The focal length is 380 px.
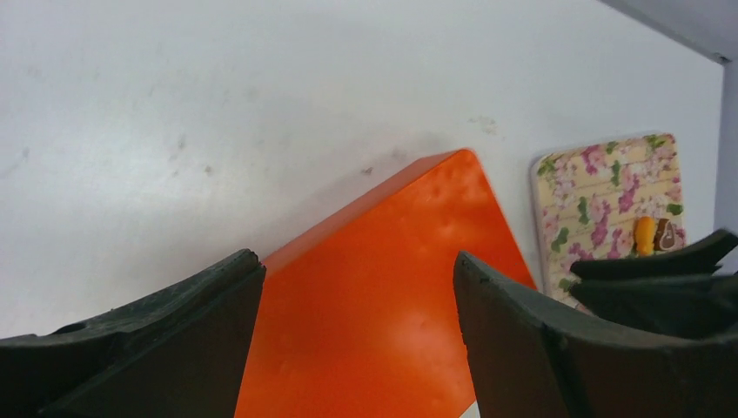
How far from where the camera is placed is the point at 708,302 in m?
0.247

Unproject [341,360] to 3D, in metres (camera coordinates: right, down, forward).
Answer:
(-0.018, 0.106, 0.272)

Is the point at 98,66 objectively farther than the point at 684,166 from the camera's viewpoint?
No

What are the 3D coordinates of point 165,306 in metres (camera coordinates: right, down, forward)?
(-0.048, 0.022, 0.088)

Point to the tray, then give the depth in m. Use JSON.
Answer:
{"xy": [592, 200], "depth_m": 0.492}

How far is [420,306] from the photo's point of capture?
11.79 inches

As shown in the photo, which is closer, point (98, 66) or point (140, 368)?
point (140, 368)

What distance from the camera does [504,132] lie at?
0.432m

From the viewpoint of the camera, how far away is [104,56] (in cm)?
27.1

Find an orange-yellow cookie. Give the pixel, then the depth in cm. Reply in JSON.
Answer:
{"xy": [643, 235], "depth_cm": 52.2}

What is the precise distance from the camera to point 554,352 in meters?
0.066

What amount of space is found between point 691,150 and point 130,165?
773 millimetres

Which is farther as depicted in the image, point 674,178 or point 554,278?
point 674,178

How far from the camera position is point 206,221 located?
0.989ft

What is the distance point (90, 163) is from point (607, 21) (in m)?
0.626

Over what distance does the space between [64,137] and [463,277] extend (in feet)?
0.947

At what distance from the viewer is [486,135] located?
42.2cm

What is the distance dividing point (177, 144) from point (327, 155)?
0.405ft

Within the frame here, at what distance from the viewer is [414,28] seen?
1.249 ft
